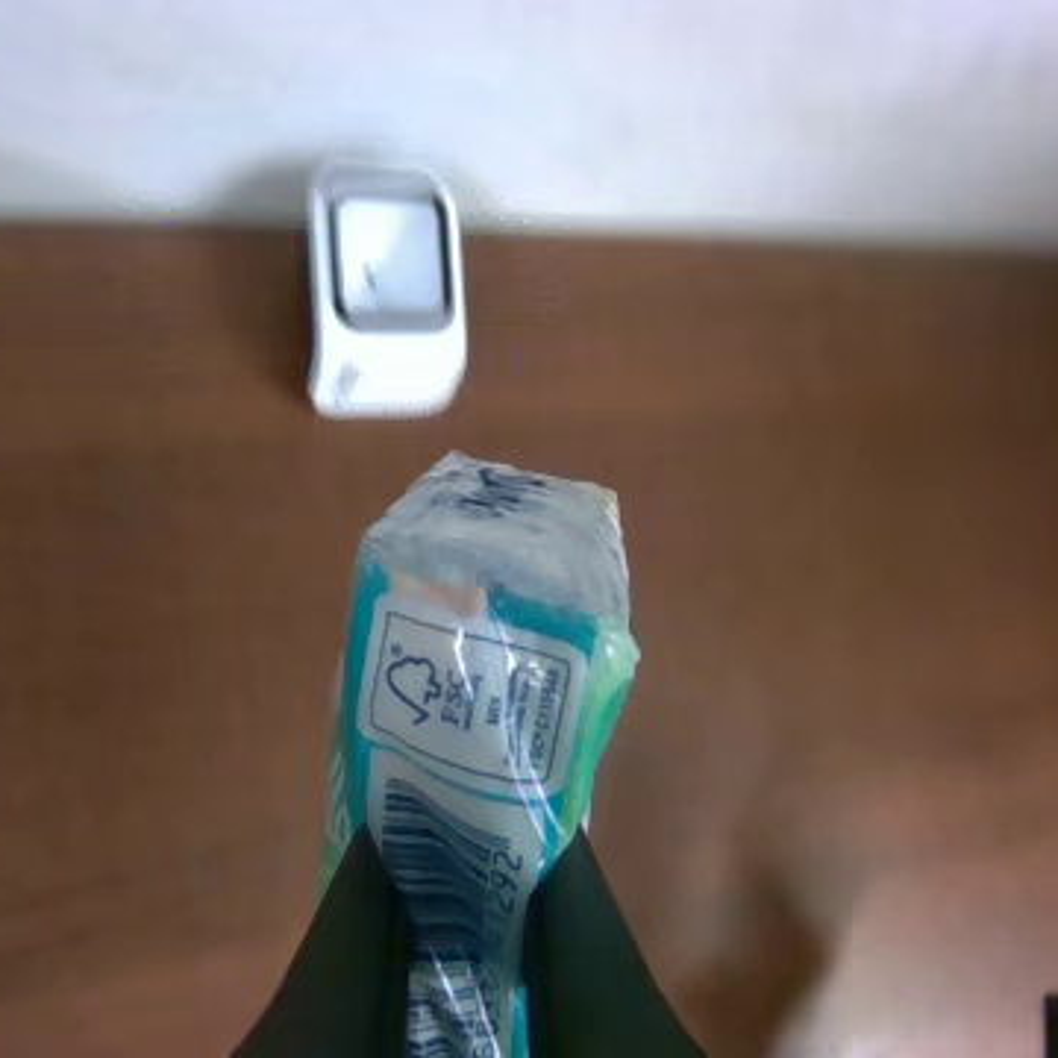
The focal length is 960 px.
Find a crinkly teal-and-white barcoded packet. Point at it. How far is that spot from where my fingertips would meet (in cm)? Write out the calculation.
Where the fingertips would meet: pixel (469, 869), depth ≈ 9.5 cm
Crinkly teal-and-white barcoded packet: pixel (492, 656), depth ≈ 7.9 cm
Forward = object depth - fingertip depth = 7.9 - 9.5 = -1.6 cm
Right of the fingertips ≈ 0.2 cm
Down from the fingertips ≈ -2.3 cm
Straight-line distance = √(forward² + right² + down²) = √((-1.6)² + 0.2² + (-2.3)²) = 2.8 cm
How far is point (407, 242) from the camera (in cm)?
56.2
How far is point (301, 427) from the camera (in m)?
0.586
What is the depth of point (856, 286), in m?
0.789
